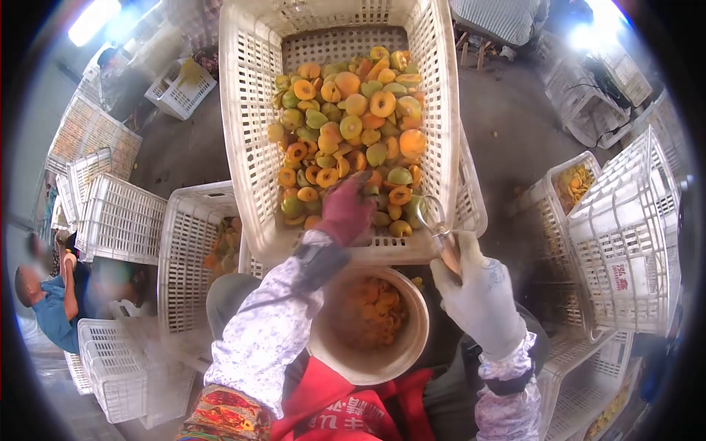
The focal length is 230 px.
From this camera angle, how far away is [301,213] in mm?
511

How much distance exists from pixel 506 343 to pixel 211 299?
394mm

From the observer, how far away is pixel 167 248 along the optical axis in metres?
0.525

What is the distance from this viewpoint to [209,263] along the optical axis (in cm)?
70.5

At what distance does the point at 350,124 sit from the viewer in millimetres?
395

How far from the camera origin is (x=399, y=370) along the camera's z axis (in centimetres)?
40.6

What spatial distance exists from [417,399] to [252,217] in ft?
1.416

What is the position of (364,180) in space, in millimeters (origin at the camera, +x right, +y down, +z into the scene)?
(23, -94, 401)

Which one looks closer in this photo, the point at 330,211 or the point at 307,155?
the point at 330,211

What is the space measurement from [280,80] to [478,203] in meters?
0.512

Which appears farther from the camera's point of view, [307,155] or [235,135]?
[307,155]

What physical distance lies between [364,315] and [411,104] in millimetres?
523

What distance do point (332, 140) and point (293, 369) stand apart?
0.436m

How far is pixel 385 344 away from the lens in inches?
23.43

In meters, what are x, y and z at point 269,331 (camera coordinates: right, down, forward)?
(-0.096, 0.116, 0.235)

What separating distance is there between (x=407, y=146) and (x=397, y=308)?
0.420 m

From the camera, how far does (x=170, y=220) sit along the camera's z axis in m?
0.541

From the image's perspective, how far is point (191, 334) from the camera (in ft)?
1.880

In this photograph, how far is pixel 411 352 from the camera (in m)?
0.428

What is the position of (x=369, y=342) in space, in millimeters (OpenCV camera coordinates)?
(53, 320, 603)
